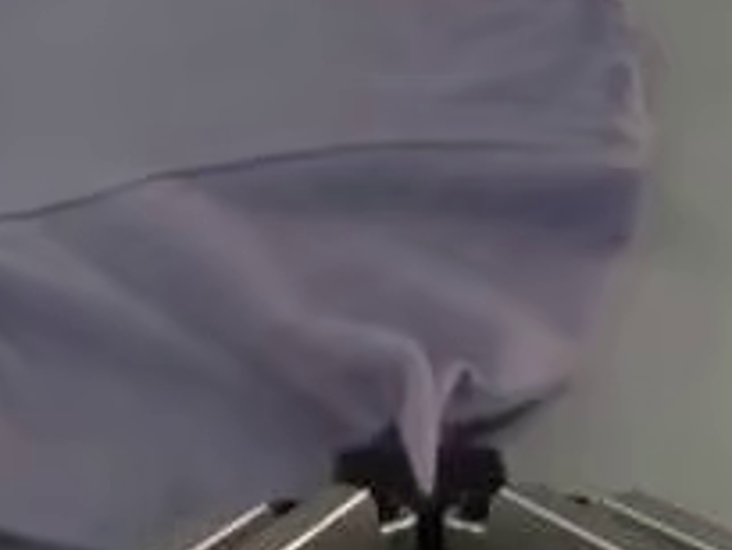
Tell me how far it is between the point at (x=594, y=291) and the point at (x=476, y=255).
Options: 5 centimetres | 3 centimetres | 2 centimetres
3 centimetres
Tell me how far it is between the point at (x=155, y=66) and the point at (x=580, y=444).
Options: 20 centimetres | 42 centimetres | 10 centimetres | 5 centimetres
20 centimetres
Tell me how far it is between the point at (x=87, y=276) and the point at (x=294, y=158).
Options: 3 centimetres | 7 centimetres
7 centimetres
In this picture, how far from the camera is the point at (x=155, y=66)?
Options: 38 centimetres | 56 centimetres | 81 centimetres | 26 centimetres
38 centimetres
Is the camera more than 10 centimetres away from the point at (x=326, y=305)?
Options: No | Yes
Yes
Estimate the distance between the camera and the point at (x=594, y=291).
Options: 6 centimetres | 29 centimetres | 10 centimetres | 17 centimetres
29 centimetres
